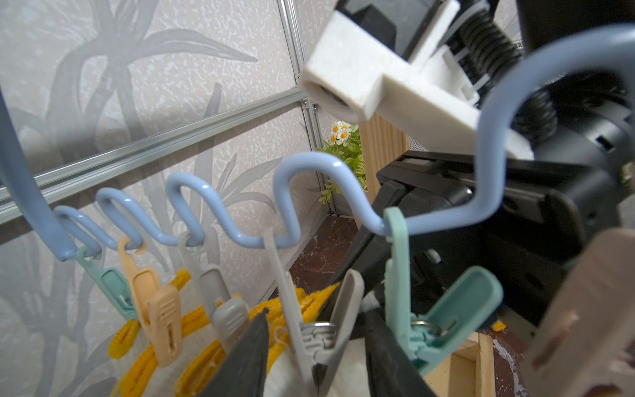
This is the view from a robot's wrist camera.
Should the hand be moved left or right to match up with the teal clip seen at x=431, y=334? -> For the teal clip seen at x=431, y=334, it's right.
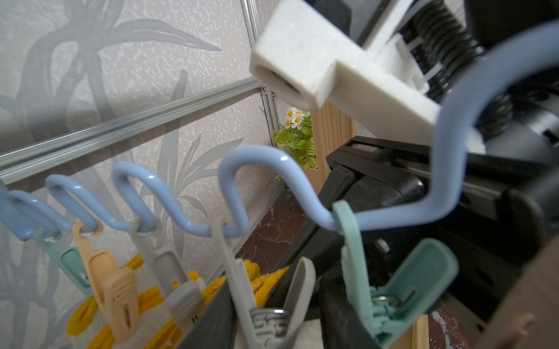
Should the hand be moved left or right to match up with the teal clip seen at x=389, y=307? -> For the teal clip seen at x=389, y=307, it's right.
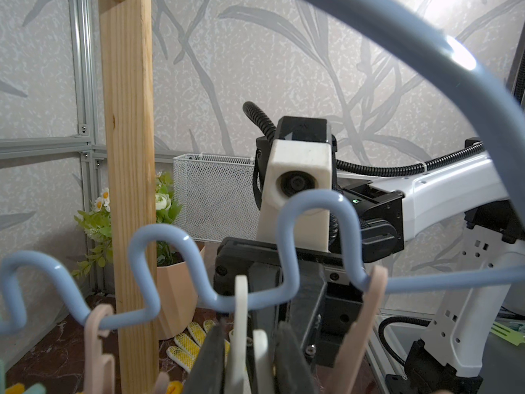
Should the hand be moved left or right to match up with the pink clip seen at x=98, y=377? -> For the pink clip seen at x=98, y=377, it's left.
